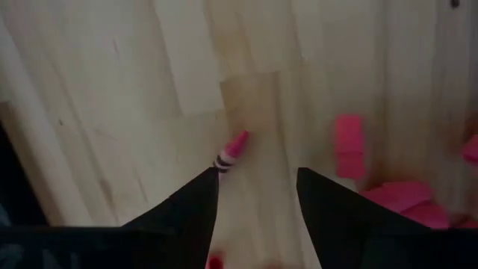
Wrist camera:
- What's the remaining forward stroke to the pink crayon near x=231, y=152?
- 0.5 cm
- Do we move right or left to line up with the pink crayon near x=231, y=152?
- left
